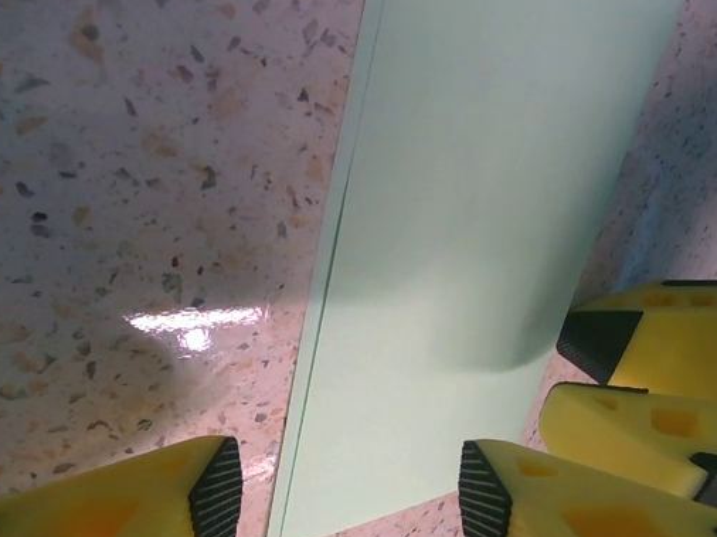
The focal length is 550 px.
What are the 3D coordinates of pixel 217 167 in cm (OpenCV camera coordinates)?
(-2.2, -1.6, 8.4)

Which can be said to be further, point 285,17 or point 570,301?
point 570,301

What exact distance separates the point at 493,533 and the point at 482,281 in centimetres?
7.4

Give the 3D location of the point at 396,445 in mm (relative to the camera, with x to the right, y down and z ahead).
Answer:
(10, 47, 147)

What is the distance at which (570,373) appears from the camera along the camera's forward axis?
0.645 ft

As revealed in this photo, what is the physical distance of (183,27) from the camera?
0.073m

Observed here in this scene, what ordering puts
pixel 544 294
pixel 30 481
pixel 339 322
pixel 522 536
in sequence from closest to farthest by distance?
1. pixel 522 536
2. pixel 30 481
3. pixel 339 322
4. pixel 544 294

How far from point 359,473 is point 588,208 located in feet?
0.318

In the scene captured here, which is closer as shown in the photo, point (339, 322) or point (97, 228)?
point (97, 228)

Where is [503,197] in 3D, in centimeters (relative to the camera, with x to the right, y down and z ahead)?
(3.4, -1.7, 13.2)

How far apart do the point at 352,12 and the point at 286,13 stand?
0.47 inches

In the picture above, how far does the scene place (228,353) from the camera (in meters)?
0.101

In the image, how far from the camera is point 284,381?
4.43 inches

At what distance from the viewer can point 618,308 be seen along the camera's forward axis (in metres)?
0.171

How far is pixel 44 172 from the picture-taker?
70mm

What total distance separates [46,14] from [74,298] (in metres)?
0.038

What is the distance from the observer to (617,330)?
0.172 meters

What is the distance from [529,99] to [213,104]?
75 millimetres

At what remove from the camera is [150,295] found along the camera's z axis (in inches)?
3.40

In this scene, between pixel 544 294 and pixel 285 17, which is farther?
pixel 544 294

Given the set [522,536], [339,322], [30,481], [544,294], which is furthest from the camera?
[544,294]

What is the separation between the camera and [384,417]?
0.455 feet

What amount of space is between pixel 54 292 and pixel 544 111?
0.108 metres
